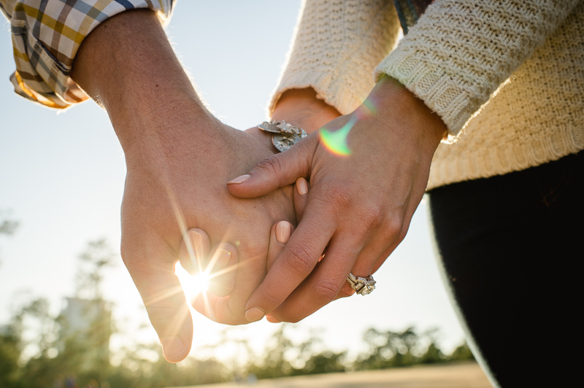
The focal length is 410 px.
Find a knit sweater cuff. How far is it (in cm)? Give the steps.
Position in the image: (431, 87)
Opposite edges: (390, 55), (469, 119)
Size in pixels = sqrt((469 - 390)^2 + (119 - 55)^2) = 102 px
Real size: about 7.2 cm
Depth = focal length * real size / size in pixels = 410 * 7.2 / 102 = 28.9 cm
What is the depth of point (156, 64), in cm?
30.7
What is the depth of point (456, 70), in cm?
29.3
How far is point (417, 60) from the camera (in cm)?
29.6
